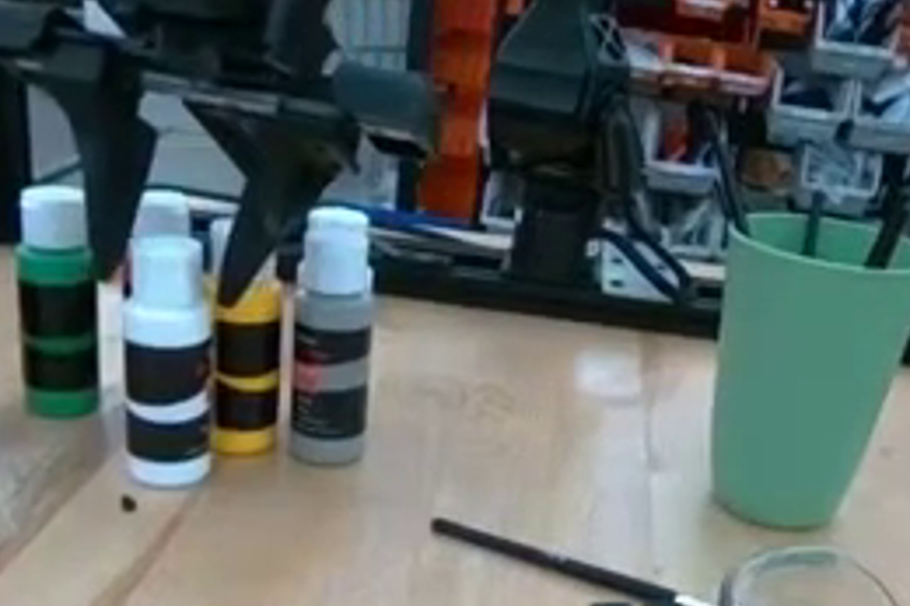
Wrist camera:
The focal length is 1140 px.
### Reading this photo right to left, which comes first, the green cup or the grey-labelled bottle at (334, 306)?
The green cup

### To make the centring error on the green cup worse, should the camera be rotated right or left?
Left

